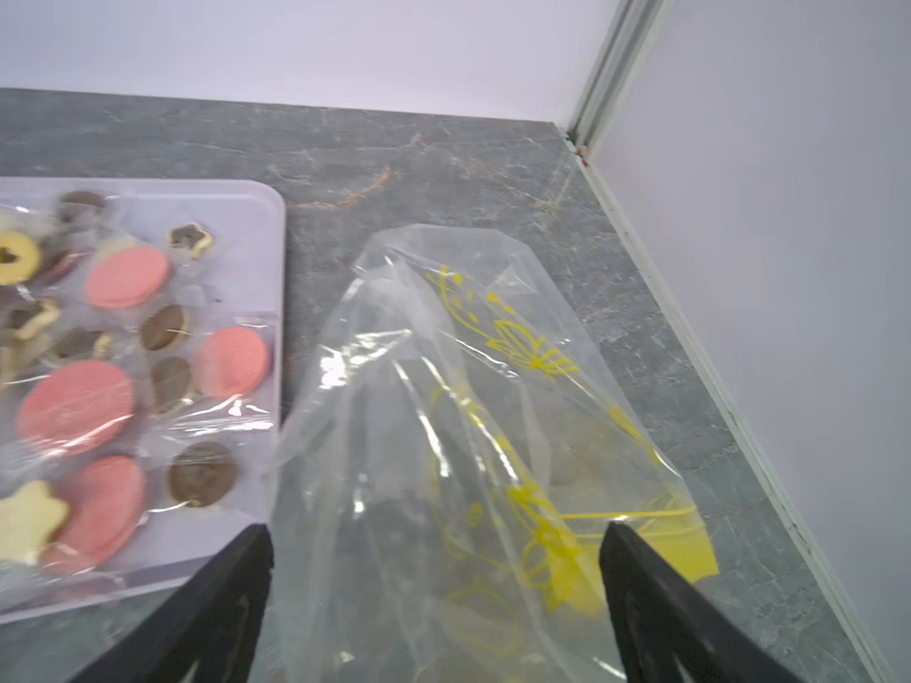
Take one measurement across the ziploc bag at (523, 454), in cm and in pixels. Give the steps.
Physical size ≈ 23.9 cm
Edge pixels: (279, 454), (660, 454)
Size in the image = 660 − 279 = 381 px
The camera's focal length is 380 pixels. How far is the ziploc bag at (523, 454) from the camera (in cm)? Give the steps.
Depth = focal length × physical size / size in the image = 380 × 23.9 / 381 = 23.8 cm
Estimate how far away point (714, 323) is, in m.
0.33
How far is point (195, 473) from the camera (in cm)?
19.0
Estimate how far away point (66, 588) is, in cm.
16.5
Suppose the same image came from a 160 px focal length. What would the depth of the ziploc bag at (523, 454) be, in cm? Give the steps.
Depth = focal length × physical size / size in the image = 160 × 23.9 / 381 = 10.0 cm
